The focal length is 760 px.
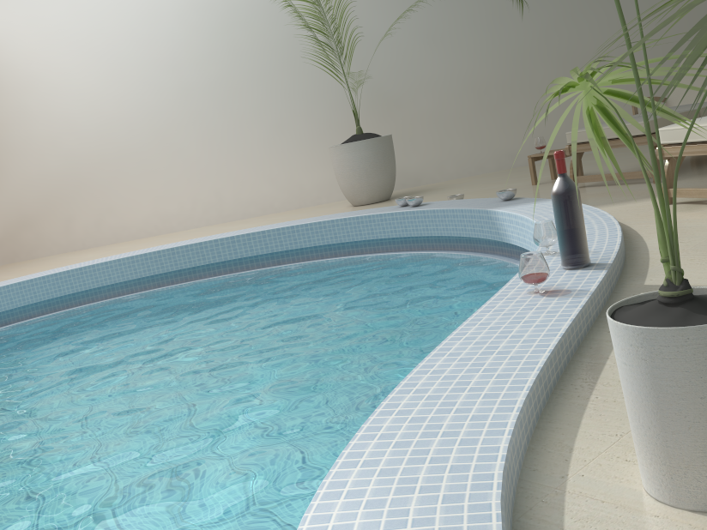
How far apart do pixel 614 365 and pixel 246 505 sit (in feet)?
3.58

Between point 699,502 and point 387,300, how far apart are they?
318 centimetres

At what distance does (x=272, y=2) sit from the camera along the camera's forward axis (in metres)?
8.41

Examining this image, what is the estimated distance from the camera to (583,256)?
111 inches

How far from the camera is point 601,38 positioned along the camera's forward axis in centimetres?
834

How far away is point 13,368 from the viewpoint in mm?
4541

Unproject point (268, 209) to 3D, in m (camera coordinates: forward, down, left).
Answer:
(8.83, -0.65, 1.00)

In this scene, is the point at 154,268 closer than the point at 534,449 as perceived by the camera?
No

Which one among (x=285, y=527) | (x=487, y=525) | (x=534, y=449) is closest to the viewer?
(x=487, y=525)

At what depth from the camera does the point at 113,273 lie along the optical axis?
642cm

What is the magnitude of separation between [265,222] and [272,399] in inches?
196

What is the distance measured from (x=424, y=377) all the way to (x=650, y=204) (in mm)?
2962

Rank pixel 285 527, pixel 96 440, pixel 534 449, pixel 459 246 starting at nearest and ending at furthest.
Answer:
1. pixel 534 449
2. pixel 285 527
3. pixel 96 440
4. pixel 459 246

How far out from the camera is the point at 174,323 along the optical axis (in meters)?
4.94

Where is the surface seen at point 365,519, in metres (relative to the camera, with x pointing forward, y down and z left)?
(1.30, 0.43, -0.02)

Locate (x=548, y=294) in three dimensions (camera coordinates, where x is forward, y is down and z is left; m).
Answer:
(2.54, 0.10, -0.64)

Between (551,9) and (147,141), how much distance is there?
477cm

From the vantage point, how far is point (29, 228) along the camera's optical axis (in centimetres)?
899

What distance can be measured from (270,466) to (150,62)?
7.14 meters

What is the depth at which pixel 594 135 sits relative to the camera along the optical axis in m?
1.66

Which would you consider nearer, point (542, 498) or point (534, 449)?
point (542, 498)

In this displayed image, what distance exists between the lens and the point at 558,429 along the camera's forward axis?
1.70 meters

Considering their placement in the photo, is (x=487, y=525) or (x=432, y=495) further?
(x=432, y=495)
